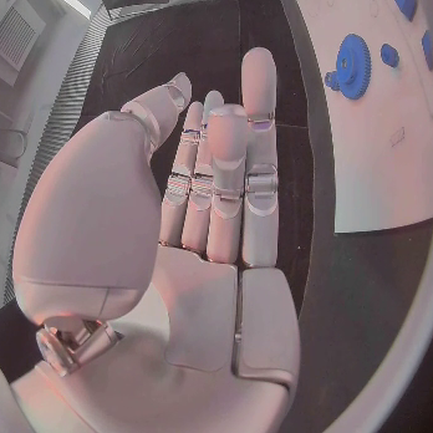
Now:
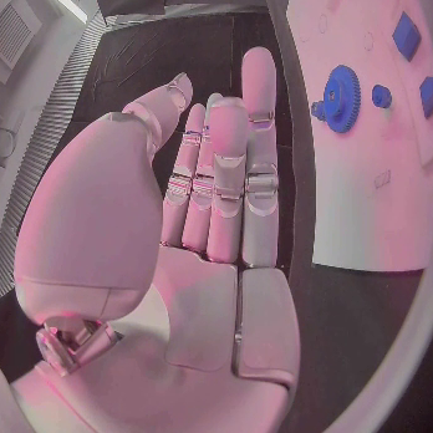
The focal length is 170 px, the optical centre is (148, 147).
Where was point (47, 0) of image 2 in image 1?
[50, 0]
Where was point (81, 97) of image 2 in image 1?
[89, 92]
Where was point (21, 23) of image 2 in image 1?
[25, 24]
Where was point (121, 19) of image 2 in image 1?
[125, 10]
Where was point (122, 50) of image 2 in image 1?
[128, 41]
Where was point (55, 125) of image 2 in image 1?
[65, 121]
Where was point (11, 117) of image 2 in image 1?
[21, 118]
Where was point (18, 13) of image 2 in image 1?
[21, 15]
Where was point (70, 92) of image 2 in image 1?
[78, 88]
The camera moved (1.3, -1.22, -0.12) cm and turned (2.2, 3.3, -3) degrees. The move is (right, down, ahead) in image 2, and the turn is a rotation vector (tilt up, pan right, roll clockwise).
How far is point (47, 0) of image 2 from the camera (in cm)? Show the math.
In image 1: (50, 0)
Lens distortion: too large to triangulate
Depth ≈ 176.3 cm
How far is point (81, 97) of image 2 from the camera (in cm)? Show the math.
In image 1: (89, 92)
Lens distortion: too large to triangulate
Depth ≈ 120.4 cm
